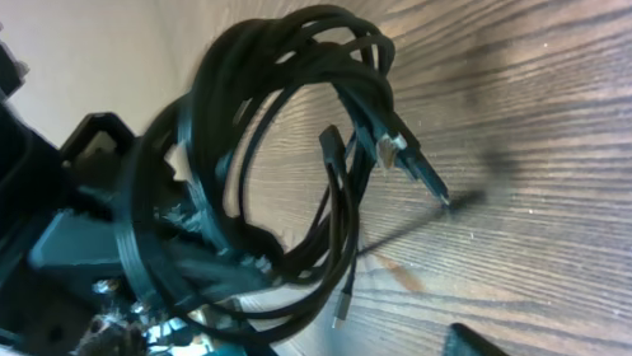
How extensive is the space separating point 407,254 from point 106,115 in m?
0.21

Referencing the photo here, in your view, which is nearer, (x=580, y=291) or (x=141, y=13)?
(x=580, y=291)

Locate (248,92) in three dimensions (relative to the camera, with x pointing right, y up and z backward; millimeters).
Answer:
(-22, 28, -137)

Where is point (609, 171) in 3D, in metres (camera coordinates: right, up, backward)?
(0.109, 0.002, -0.157)

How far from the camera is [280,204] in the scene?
1.644 feet

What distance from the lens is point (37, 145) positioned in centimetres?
14.8

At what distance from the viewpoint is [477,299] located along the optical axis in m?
0.24

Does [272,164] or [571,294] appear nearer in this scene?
[571,294]

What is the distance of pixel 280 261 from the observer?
14.3 cm

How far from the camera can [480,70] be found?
0.647 feet

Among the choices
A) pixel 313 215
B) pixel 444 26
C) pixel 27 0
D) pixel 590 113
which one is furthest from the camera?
pixel 27 0

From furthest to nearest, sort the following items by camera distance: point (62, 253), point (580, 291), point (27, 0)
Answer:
point (27, 0) → point (580, 291) → point (62, 253)

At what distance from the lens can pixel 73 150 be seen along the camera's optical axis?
0.17 metres

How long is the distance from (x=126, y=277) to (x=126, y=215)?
0.03 m

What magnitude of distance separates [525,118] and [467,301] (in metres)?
0.12

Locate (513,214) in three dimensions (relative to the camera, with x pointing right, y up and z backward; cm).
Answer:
(9.4, -1.8, -20.0)

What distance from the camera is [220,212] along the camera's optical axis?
0.436 ft

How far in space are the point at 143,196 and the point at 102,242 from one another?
22 millimetres

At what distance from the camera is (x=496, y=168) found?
0.664ft

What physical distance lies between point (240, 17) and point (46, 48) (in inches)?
23.07

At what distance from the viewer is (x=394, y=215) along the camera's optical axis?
0.29 m

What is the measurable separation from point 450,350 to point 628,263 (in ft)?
0.37

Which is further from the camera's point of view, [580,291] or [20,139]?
[580,291]
